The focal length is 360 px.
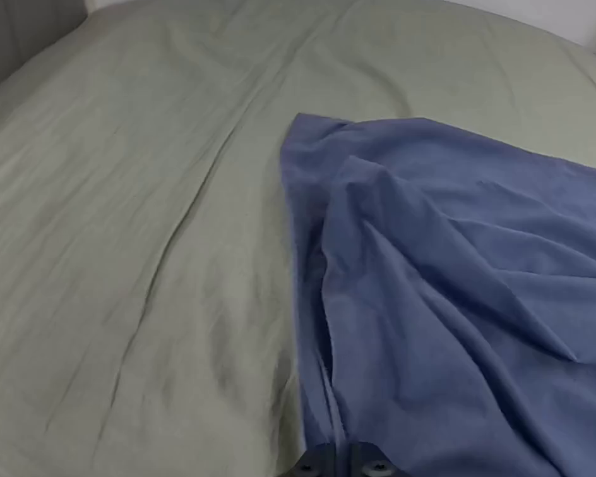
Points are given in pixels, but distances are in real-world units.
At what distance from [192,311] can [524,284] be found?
0.627ft

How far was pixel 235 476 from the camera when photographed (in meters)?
0.129

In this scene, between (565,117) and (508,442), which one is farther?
(565,117)

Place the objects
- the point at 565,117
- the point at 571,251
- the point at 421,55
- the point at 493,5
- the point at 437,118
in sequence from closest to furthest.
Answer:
the point at 571,251
the point at 437,118
the point at 565,117
the point at 421,55
the point at 493,5

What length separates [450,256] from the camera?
19.3 cm

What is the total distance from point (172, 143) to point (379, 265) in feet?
0.642

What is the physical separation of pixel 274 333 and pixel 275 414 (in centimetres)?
4.0

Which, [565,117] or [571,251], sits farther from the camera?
[565,117]

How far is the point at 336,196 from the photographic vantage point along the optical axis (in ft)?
0.724

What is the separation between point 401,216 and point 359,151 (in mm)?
72

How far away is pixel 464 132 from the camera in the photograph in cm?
28.1

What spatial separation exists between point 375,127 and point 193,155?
0.469ft

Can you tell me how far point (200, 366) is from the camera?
16.3 cm

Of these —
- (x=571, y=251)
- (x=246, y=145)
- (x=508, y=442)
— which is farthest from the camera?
(x=246, y=145)

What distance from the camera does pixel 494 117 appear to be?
328 mm

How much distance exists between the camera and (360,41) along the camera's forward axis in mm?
444

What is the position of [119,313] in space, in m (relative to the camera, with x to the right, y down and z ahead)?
(-0.100, 0.038, 0.182)

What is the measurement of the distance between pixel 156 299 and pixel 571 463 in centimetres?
23.9

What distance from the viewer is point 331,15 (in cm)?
53.5

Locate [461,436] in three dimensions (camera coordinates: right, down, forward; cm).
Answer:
(7.5, 9.0, 13.5)

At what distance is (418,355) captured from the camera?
15.9cm

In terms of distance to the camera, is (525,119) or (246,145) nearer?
(246,145)

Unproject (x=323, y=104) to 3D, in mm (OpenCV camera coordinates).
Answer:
(21, -124, 318)
